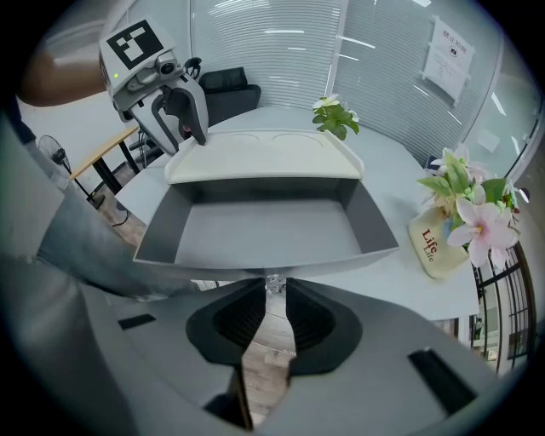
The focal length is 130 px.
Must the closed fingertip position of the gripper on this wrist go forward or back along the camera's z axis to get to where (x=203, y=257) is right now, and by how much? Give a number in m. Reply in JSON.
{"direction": "forward", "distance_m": 0.029}

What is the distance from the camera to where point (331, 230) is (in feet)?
0.546

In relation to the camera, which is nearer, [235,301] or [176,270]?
[235,301]

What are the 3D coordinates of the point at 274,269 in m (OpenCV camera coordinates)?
(-0.001, 0.047, 0.110)

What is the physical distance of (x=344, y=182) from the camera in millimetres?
182

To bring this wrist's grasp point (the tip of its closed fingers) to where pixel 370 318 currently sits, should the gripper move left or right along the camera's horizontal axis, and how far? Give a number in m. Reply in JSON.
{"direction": "right", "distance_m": 0.048}

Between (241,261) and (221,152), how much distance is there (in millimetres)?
144

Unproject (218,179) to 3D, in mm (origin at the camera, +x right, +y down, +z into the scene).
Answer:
(-62, -40, 130)

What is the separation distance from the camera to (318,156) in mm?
161

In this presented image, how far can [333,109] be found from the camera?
20.1cm

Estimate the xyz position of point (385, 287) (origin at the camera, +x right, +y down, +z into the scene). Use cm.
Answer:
(14.6, 9.4, 12.7)

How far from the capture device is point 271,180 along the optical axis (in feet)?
0.620

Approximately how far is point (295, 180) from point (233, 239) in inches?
4.82

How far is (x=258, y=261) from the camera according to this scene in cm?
13.9

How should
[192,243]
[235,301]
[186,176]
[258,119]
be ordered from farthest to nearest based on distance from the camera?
1. [258,119]
2. [192,243]
3. [186,176]
4. [235,301]

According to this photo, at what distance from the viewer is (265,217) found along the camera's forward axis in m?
0.173

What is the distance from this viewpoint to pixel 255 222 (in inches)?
6.60

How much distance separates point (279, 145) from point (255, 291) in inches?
7.30

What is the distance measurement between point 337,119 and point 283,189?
0.196m

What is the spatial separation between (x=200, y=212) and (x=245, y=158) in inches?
3.96

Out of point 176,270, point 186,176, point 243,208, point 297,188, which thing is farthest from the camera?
point 297,188

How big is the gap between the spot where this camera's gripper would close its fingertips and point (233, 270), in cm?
3.2

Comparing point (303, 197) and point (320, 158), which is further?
point (303, 197)

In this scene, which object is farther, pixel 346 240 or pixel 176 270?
pixel 346 240

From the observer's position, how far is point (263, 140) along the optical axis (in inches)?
7.27

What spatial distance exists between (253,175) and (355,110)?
37.77 inches

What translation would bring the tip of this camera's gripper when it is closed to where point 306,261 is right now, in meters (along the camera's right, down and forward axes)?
(0.043, -0.002, 0.035)
